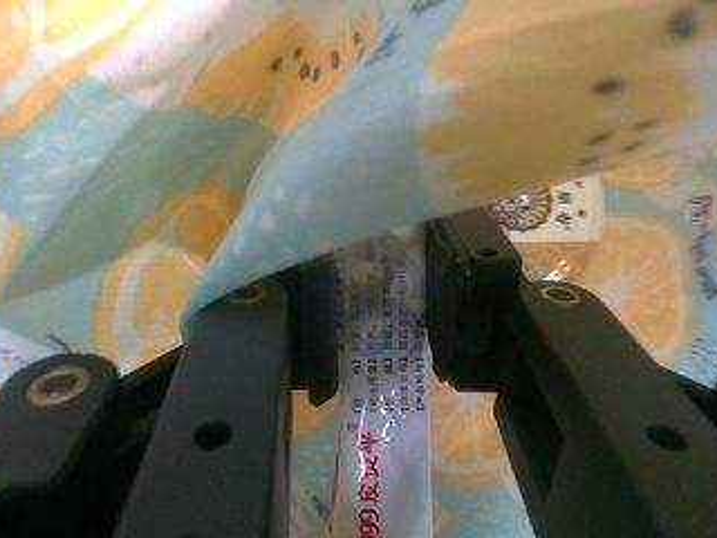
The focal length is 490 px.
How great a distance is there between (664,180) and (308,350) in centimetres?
14.0

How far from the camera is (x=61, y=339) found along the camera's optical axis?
119 millimetres

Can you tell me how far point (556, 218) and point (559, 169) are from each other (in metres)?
0.083

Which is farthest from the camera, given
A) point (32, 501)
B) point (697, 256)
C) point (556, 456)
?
point (697, 256)

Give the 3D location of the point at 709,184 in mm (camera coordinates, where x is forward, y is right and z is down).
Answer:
(161, 114, -27)

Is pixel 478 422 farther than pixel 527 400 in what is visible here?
Yes

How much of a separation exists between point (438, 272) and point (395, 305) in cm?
1.0

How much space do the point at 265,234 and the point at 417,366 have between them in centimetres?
3.9

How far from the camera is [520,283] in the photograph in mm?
80

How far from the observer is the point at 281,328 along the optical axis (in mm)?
70

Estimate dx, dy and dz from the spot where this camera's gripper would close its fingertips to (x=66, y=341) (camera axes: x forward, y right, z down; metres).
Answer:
(0.011, -0.074, 0.023)

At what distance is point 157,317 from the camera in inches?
4.86

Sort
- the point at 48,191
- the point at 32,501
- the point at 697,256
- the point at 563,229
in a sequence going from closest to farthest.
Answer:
1. the point at 32,501
2. the point at 48,191
3. the point at 563,229
4. the point at 697,256

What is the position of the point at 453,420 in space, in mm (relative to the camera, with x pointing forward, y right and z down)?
(146, 28, 45)

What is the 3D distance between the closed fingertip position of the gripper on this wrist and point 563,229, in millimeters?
63

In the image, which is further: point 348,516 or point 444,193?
point 348,516

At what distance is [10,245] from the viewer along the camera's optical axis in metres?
0.114

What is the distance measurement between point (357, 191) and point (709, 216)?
147 millimetres

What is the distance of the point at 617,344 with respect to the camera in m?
0.067

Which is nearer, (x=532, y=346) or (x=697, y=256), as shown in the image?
(x=532, y=346)

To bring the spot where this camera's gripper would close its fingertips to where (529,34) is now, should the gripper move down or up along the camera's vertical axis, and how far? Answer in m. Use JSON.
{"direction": "up", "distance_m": 0.021}

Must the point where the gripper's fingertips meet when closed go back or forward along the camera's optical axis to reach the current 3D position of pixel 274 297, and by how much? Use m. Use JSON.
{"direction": "back", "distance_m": 0.030}

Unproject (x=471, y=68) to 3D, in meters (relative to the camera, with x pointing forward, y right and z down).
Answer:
(0.055, 0.013, -0.023)

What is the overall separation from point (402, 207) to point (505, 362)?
33 millimetres

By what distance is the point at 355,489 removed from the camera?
3.64 inches

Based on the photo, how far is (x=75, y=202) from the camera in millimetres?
117

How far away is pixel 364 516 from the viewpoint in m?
0.093
